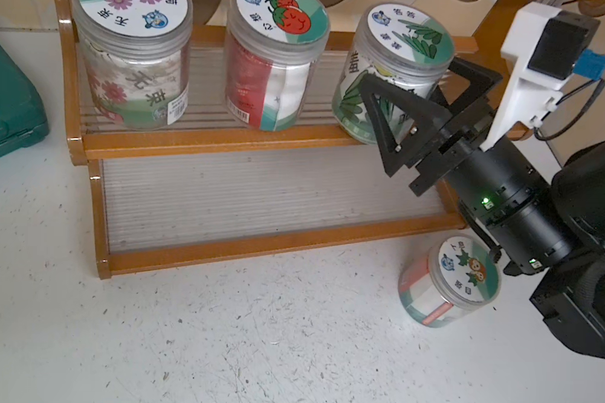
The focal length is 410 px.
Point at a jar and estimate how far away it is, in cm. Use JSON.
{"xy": [133, 5], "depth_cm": 28.7}
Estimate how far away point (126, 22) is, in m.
0.279
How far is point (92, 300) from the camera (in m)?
0.429
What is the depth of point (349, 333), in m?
0.481
